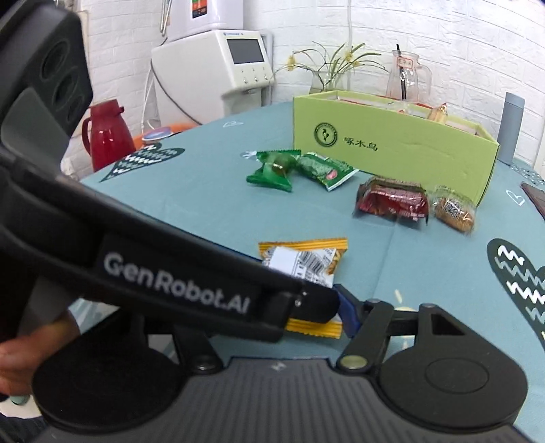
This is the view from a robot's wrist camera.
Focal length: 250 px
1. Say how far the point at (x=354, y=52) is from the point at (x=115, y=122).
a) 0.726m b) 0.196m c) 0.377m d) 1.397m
a) 0.726m
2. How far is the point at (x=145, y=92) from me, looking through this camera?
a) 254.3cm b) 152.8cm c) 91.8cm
c) 91.8cm
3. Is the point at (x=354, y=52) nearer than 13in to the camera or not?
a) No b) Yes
a) No
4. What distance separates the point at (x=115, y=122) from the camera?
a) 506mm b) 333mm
a) 506mm
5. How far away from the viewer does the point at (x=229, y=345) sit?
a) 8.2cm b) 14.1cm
b) 14.1cm
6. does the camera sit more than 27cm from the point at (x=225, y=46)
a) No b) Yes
b) Yes
